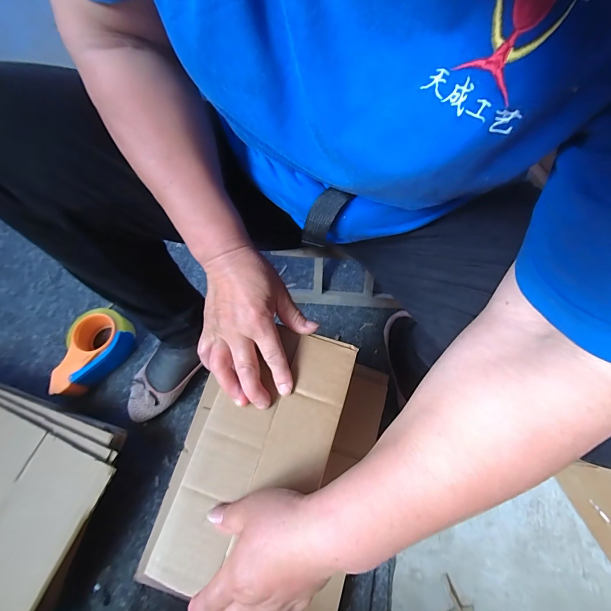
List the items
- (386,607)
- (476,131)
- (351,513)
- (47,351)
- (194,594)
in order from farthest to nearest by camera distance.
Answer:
(47,351), (386,607), (194,594), (351,513), (476,131)

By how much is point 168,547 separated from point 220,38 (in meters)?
0.40

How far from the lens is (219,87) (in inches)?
9.01

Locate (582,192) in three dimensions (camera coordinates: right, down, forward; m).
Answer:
(0.132, -0.054, 0.159)

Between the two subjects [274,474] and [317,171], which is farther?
[274,474]

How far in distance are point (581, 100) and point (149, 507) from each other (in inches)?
27.86

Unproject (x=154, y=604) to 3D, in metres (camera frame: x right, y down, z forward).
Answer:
(-0.233, 0.464, 0.513)

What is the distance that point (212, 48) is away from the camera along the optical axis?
0.20 m

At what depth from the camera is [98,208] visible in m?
0.32

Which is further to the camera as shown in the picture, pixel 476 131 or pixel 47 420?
pixel 47 420

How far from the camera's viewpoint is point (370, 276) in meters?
0.66

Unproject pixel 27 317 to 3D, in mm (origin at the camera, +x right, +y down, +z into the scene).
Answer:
(-570, 26, 687)

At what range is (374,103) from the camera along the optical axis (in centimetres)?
19.6

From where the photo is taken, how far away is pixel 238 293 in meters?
0.32

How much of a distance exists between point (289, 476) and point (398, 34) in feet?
1.12

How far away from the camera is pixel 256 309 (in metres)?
0.32

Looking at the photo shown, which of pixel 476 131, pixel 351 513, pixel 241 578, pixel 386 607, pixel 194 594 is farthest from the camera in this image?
pixel 386 607

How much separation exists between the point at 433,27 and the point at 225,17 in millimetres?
112

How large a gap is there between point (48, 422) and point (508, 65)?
0.68 metres

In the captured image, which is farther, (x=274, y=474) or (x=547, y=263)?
(x=274, y=474)

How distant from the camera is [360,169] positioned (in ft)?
0.73

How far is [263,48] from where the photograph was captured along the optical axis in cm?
19.8

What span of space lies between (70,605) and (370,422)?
55.4 cm
